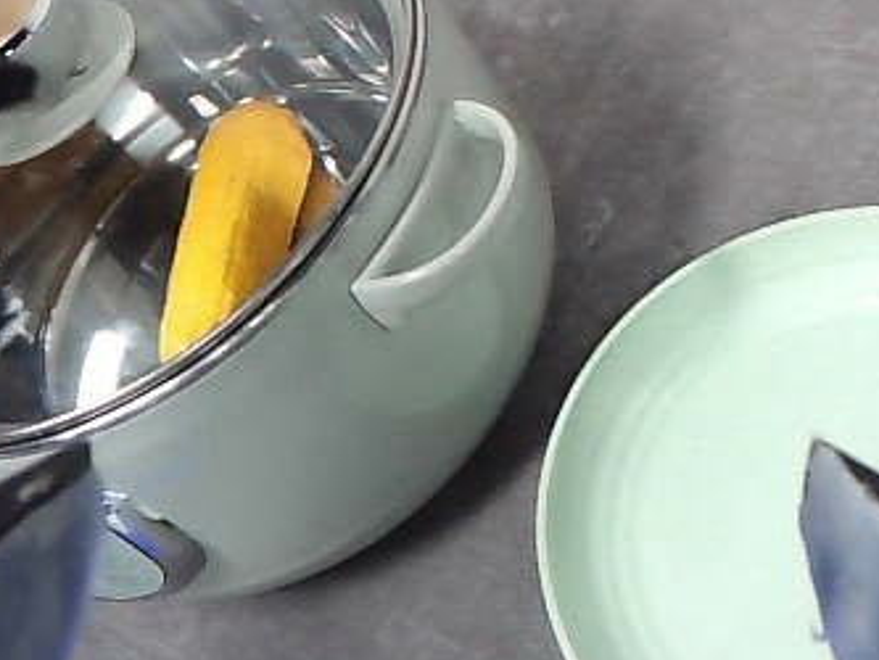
Splitting the photo into two halves along a vertical line through the gripper, is the steamer at pixel column 304, row 378 found in the left or right part?
Answer: Left
If the closed lid at pixel column 120, row 167 were packed so it is in the same image column as the steamer at pixel column 304, row 378, would that mean pushing it right?
Answer: Yes
Which would a lidar pulse from the camera bounce back from sooner: the closed lid at pixel column 120, row 167 or the steamer at pixel column 304, row 378?
Answer: The steamer
